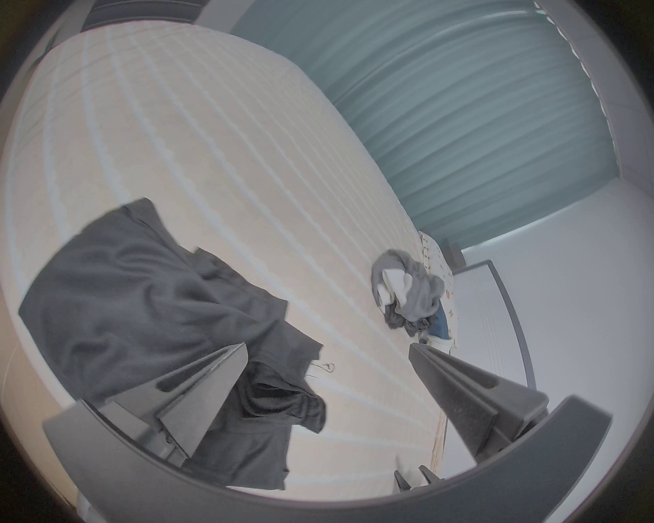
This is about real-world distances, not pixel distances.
As the crow flies, the spot at (262,402) to the spot at (268,369) is 31 mm.
As the crow flies, the spot at (427,133) to the spot at (451,253) is 1016 mm.
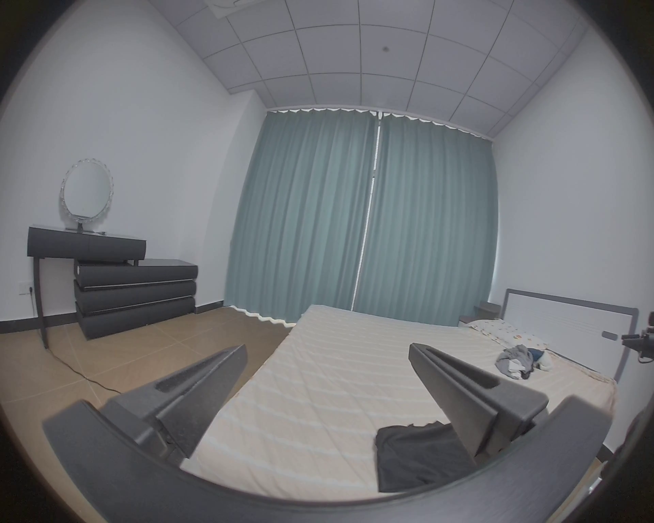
As the crow flies, the spot at (236,399) to the spot at (385,248) is 1826 mm.
As the crow flies, the spot at (486,218) to the spot at (227,335) is 3161 mm.
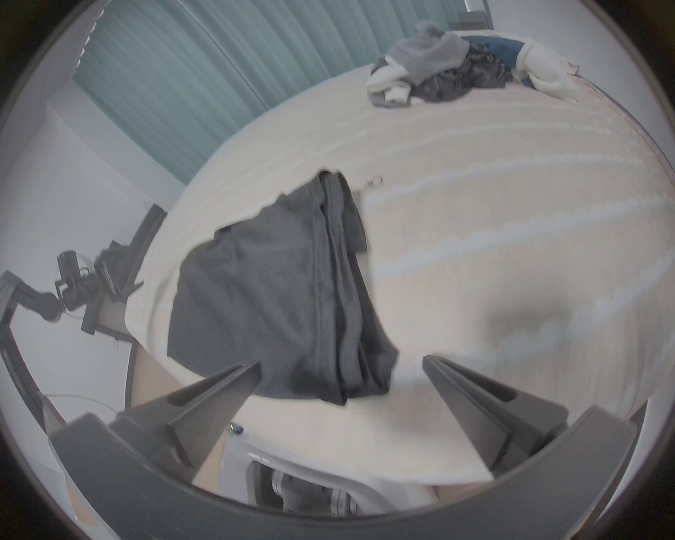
As the crow flies, the spot at (433,421) to the spot at (316,398) is 78 mm.
As the crow flies, the spot at (222,153) to the spot at (244,265) is 1119 mm.
